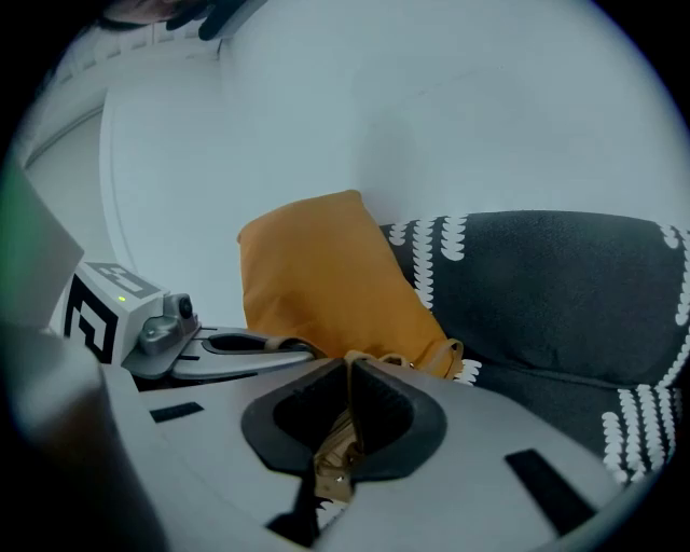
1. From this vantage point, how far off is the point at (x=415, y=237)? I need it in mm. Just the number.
368
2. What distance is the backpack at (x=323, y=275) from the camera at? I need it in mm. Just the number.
286
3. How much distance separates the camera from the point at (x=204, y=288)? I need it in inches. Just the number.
38
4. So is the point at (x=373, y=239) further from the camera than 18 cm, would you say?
Yes.
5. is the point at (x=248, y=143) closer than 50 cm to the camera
No.
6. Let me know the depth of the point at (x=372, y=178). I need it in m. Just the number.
0.45
